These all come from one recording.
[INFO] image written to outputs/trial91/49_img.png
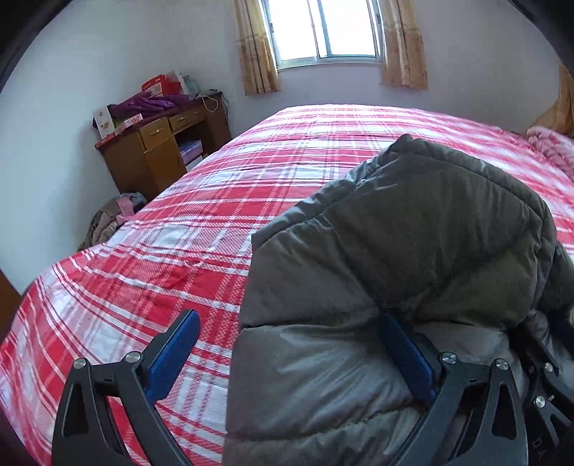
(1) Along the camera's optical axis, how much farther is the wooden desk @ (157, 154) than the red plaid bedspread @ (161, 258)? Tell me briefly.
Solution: Roughly 97.9 cm.
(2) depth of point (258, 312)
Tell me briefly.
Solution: I'd say 11.2 cm.
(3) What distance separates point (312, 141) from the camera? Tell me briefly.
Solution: Close to 47.6 cm.
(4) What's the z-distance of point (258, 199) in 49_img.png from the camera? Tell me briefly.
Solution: The depth is 30.9 cm.
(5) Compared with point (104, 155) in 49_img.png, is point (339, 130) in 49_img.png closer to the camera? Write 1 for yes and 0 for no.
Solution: 1
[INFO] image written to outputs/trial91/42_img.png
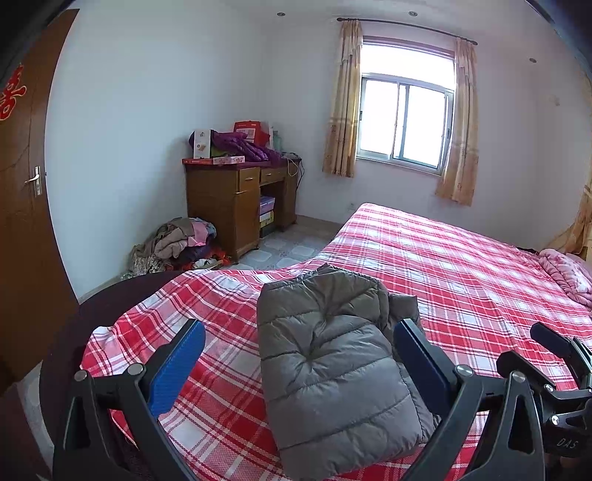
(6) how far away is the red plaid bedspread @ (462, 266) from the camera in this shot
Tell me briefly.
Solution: Around 74.9 cm.
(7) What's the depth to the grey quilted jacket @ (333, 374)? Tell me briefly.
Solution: It's roughly 22.9 cm from the lens.
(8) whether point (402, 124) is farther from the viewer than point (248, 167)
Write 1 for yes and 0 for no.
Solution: 1
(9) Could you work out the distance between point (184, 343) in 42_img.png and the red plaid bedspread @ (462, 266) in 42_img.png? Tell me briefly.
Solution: Roughly 97.4 cm in a straight line.
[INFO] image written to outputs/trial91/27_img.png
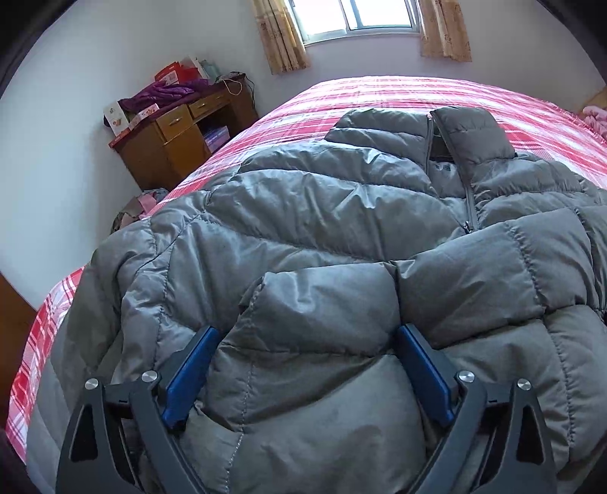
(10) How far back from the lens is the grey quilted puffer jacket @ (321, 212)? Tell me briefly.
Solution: Its depth is about 12.6 cm.
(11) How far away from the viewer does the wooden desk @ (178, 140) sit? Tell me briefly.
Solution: I'd say 112.0 cm.
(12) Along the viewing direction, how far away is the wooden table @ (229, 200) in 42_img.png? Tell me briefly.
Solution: 160.9 cm, roughly.
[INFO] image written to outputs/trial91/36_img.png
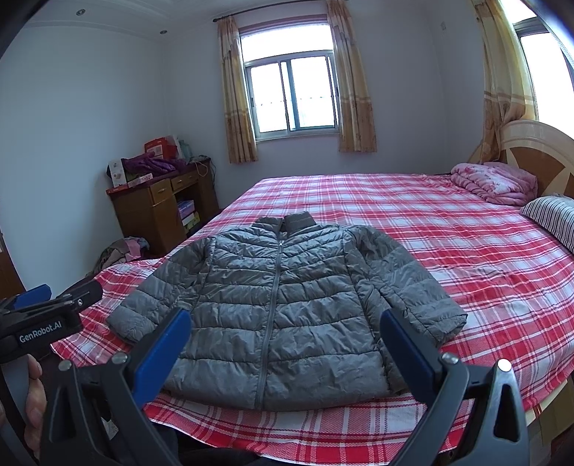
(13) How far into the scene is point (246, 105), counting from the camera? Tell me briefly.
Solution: Looks like 213.6 cm.
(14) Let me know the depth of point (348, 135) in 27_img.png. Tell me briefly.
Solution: The depth is 19.2 cm.
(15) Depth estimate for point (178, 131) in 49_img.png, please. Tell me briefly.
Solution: Depth: 136.0 cm.
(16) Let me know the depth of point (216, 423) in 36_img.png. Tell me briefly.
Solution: It's 26.3 cm away.
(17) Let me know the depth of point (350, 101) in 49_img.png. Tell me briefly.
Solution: 152.3 cm, roughly.
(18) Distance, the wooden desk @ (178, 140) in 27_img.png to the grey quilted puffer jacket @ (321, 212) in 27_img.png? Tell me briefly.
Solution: About 142.6 cm apart.
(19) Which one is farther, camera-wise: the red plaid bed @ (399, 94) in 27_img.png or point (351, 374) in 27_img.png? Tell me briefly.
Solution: The red plaid bed @ (399, 94) in 27_img.png is deeper.
